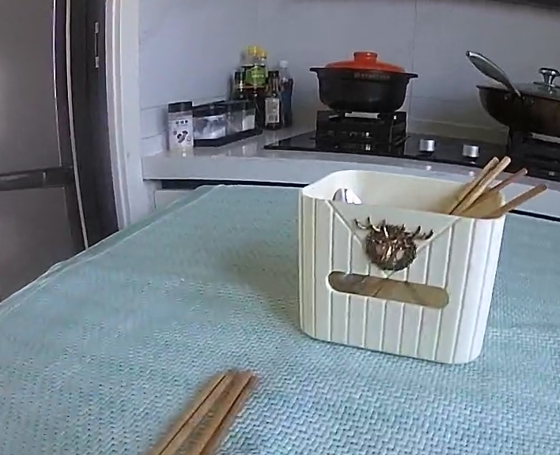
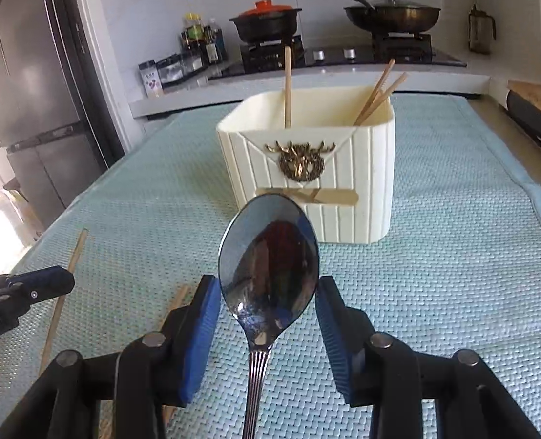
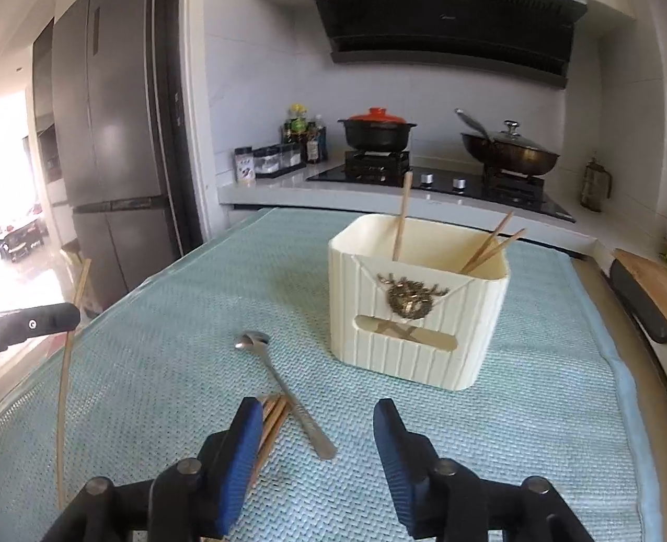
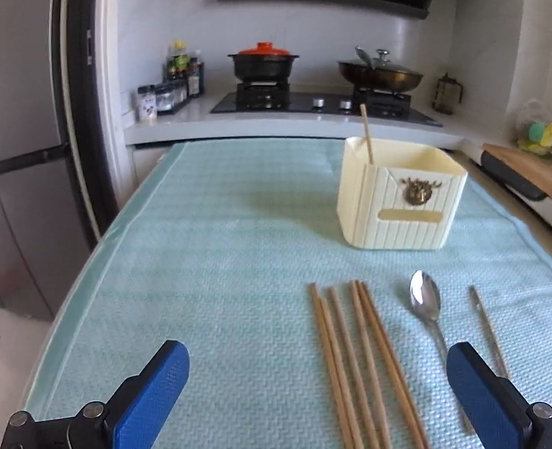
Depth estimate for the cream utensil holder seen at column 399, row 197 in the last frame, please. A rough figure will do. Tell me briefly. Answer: 365 millimeters or so.
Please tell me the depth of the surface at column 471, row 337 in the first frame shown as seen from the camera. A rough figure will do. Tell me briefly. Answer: Approximately 349 millimeters.
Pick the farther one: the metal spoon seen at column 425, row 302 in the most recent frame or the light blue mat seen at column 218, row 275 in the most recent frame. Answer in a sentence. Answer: That would be the light blue mat.
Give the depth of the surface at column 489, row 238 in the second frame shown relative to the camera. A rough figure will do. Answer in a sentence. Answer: The depth is 254 millimeters.
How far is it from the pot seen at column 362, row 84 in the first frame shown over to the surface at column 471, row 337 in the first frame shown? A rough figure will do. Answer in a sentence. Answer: It's about 802 millimeters.
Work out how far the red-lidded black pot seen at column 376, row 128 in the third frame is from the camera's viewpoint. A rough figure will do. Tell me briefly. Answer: Looks like 883 millimeters.
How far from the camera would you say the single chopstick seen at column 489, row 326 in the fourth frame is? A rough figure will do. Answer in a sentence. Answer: That's 281 millimeters.
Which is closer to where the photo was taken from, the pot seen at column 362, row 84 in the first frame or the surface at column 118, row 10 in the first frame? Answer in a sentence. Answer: The surface at column 118, row 10 in the first frame is the nearer one.
